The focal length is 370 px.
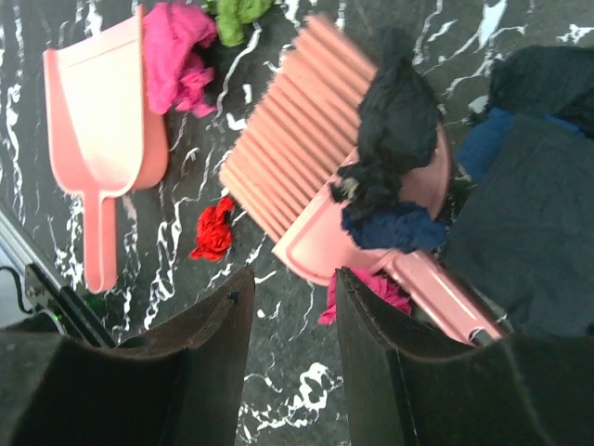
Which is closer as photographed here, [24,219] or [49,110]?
[49,110]

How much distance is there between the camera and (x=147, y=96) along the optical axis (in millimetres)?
243

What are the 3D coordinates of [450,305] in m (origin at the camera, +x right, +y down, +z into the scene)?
(0.075, 0.039, 0.178)

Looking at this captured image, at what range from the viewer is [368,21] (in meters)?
0.17

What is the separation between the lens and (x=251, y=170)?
222 millimetres

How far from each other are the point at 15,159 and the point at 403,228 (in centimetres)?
48.6

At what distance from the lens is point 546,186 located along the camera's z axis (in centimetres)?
11.2

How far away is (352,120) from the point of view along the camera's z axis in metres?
0.18

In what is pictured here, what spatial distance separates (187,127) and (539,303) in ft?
0.76

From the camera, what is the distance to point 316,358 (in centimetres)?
24.5

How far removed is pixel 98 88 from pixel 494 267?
31.8cm

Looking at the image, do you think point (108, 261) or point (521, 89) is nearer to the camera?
point (521, 89)

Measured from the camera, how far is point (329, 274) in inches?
8.39

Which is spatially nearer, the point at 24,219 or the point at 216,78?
the point at 216,78

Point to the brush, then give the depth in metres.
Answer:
[288, 177], 0.211 metres

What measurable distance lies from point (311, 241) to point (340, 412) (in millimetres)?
123

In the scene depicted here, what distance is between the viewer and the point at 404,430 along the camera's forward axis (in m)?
0.06

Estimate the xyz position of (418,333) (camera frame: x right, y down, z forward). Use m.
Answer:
(0.027, 0.024, 0.081)
